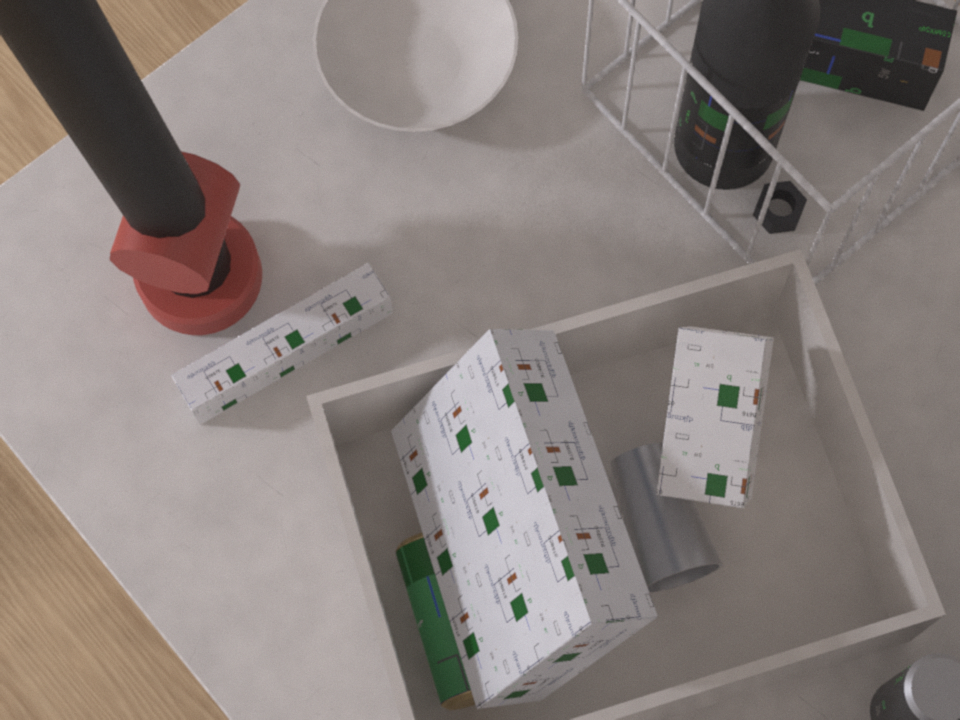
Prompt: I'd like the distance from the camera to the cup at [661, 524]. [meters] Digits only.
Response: 1.36

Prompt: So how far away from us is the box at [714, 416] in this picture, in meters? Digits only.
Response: 1.29

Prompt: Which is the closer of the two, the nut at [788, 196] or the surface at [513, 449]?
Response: surface at [513, 449]

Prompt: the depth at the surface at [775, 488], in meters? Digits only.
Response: 1.44

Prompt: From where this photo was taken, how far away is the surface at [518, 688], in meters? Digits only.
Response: 1.29

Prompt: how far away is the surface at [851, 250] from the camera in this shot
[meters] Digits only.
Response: 1.50

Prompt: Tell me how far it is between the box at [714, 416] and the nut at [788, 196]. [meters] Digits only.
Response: 0.29

